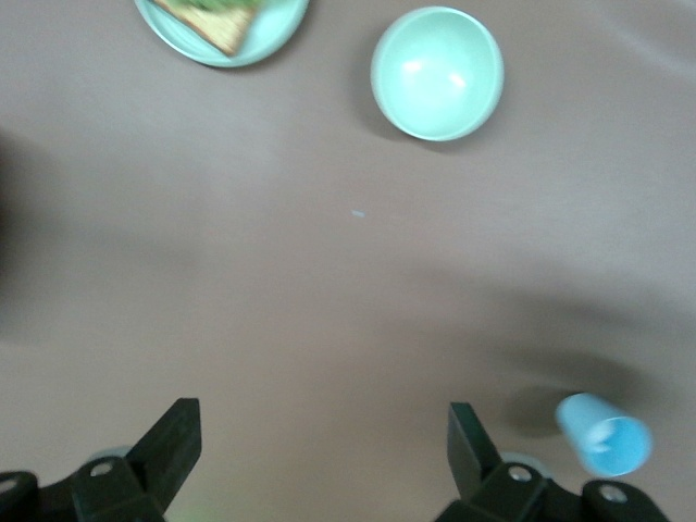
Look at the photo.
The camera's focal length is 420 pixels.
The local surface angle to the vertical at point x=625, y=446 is 28 deg.
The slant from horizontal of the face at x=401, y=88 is 19 deg.
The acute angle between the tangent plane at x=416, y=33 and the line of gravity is 48 deg.
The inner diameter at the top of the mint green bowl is 0.13 metres.
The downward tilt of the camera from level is 81 deg.
